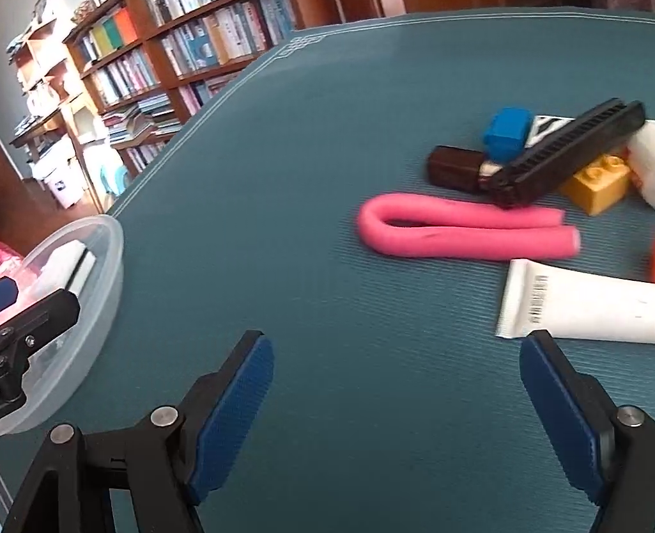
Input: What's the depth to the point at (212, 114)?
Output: approximately 46.5 cm
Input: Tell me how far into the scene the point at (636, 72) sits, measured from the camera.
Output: approximately 23.6 cm
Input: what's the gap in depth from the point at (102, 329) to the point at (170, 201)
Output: approximately 12.0 cm
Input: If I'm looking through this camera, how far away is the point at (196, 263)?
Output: approximately 27.2 cm
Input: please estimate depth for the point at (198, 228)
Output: approximately 30.2 cm
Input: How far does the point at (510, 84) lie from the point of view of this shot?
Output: approximately 28.0 cm
